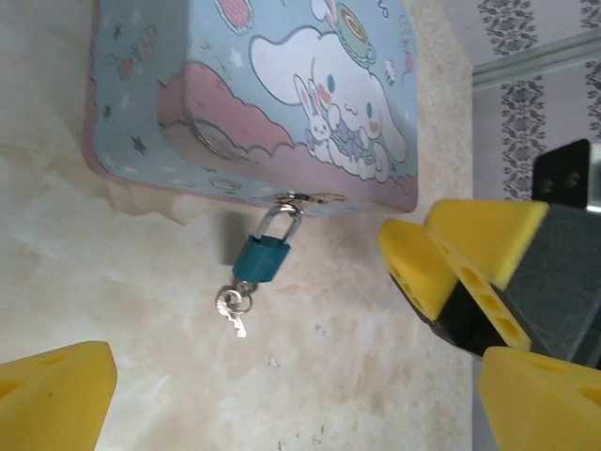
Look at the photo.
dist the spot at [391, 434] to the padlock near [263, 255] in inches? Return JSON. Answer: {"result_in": 10.5}
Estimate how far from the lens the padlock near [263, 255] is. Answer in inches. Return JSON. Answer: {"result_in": 7.5}
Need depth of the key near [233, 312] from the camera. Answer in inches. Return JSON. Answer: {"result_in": 8.2}
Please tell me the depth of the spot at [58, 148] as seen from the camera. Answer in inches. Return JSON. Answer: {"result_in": 5.6}
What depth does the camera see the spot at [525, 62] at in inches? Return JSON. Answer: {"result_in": 27.5}
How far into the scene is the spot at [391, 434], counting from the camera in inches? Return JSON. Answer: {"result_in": 13.8}
